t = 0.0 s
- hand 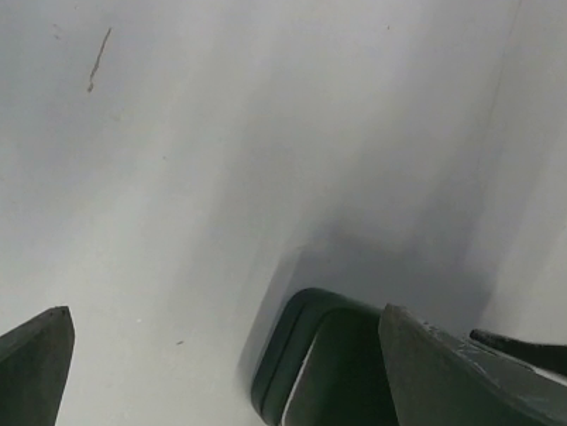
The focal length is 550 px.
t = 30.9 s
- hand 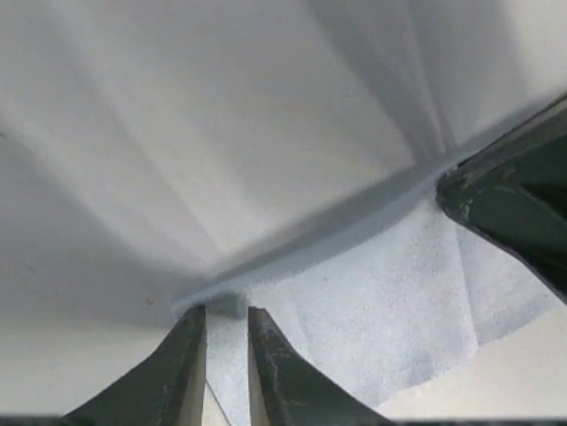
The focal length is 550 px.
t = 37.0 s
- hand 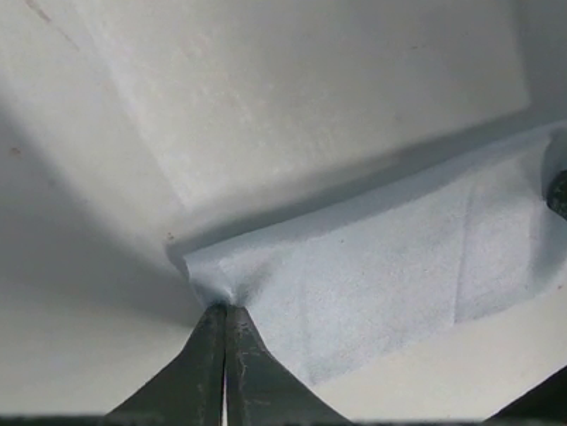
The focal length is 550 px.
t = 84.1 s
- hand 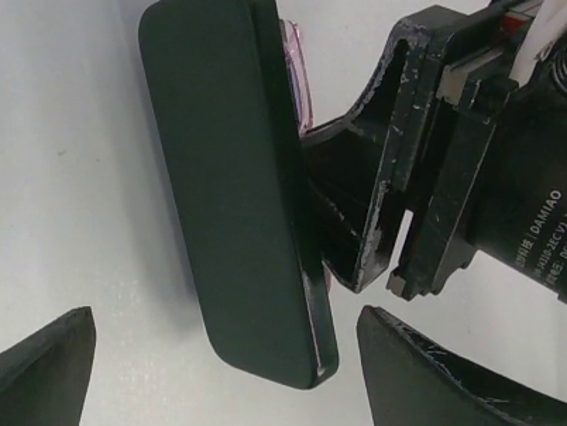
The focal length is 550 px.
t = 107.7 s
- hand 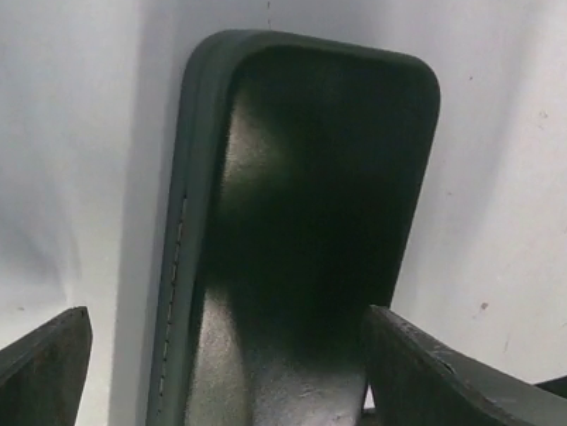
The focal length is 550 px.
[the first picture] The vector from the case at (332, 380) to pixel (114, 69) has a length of 0.160 m.
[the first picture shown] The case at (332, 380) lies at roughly 0.246 m from the camera.
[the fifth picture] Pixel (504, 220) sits 0.246 m from the camera.
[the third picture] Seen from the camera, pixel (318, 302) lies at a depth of 0.164 m.
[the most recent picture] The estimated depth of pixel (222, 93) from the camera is 0.131 m.
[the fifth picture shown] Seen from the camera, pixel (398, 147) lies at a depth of 0.161 m.
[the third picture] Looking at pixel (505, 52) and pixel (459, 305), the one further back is pixel (459, 305).
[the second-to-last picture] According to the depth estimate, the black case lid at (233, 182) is 0.215 m from the camera.
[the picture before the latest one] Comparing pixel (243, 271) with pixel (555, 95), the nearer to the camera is pixel (555, 95).
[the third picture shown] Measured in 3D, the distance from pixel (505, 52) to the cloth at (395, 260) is 0.064 m.
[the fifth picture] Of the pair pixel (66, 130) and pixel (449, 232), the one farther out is pixel (449, 232).
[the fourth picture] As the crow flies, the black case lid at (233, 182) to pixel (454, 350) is 0.284 m.
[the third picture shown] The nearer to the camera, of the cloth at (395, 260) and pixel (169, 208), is pixel (169, 208).
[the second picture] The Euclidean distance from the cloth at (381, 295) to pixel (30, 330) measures 0.101 m.
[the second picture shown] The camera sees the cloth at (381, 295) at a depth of 0.170 m.
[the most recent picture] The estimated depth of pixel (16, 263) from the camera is 0.142 m.
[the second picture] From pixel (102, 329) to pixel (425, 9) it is 0.118 m.
